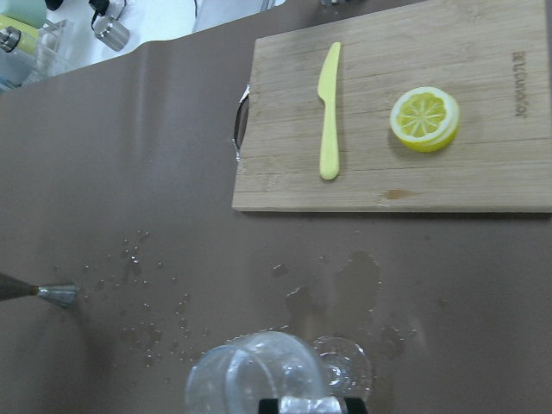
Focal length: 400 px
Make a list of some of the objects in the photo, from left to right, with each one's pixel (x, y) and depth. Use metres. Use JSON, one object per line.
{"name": "clear plastic container", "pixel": [28, 57], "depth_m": 0.858}
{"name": "yellow plastic knife", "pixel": [329, 165], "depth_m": 0.430}
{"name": "lemon slice", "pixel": [425, 118], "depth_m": 0.383}
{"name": "wooden cutting board", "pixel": [492, 55], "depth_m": 0.390}

